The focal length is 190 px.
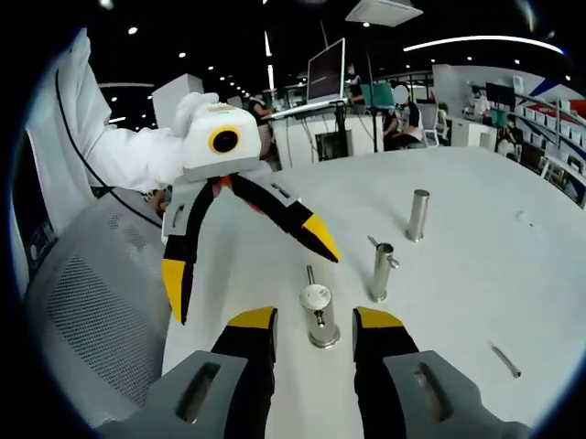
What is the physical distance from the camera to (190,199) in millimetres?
152

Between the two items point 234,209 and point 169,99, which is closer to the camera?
point 234,209

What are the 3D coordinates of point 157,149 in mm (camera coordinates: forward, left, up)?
(191, 199, 100)

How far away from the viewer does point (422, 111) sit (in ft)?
6.42

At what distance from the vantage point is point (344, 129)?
31.07 inches

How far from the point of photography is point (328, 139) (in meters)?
2.38

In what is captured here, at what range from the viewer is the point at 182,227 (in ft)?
0.45

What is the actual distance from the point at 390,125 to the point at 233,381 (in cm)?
263.6

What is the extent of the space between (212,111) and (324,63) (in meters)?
0.73

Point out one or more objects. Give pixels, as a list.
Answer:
- loose cotter pin [504,359]

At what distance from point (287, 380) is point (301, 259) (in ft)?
0.46

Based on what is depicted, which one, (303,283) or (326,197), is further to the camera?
(326,197)

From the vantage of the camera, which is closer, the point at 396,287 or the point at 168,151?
the point at 396,287

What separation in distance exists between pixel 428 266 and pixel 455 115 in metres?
5.30

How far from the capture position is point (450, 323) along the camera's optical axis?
0.397 feet

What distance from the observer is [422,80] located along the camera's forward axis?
3.31 metres

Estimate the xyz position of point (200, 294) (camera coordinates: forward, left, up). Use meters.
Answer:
(0.201, 0.129, -0.086)

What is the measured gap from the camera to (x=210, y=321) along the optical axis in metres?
0.17
